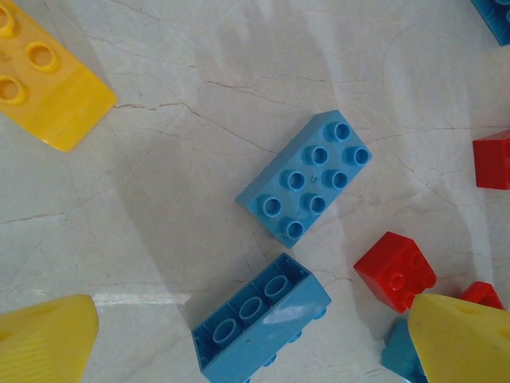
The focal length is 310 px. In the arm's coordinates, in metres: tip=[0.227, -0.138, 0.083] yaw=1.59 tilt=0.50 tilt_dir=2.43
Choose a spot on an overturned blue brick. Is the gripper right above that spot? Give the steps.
Overturned blue brick: pixel (261, 327)
Going straight down, the gripper lands at: (206, 252)
Offset right in the picture: about 0.016 m
Offset up in the picture: about -0.027 m
Picture right, in the arm's axes = (cos(yaw), sin(yaw)) = (cos(1.59), sin(1.59)) = (-0.019, 1.000)
Picture up, in the arm's axes = (-sin(yaw), cos(yaw)) = (-1.000, -0.019)
Move = offset right * picture right + offset up * picture up = 0.016 * (-0.019, 1.000) + (-0.027) * (-1.000, -0.019) = (0.027, 0.017) m
Goal = tip + move = (0.227, -0.138) + (0.027, 0.017) = (0.254, -0.121) m
Length of the move = sqrt(0.027^2 + 0.017^2) = 0.032 m
Lined up (within 0.02 m)? 0.032 >= 0.02, so no
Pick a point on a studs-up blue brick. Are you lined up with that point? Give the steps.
Studs-up blue brick: pixel (307, 177)
Going straight down, the gripper lands at: (206, 252)
Offset right in the picture: about 0.044 m
Offset up in the picture: about 0.036 m
Picture right, in the arm's axes = (cos(yaw), sin(yaw)) = (cos(1.59), sin(1.59)) = (-0.019, 1.000)
Picture up, in the arm's axes = (-sin(yaw), cos(yaw)) = (-1.000, -0.019)
Move = offset right * picture right + offset up * picture up = 0.044 * (-0.019, 1.000) + 0.036 * (-1.000, -0.019) = (-0.037, 0.043) m
Goal = tip + move = (0.227, -0.138) + (-0.037, 0.043) = (0.190, -0.095) m
Length of the move = sqrt((-0.037)^2 + 0.043^2) = 0.057 m
Lined up (within 0.02 m)? 0.057 >= 0.02, so no
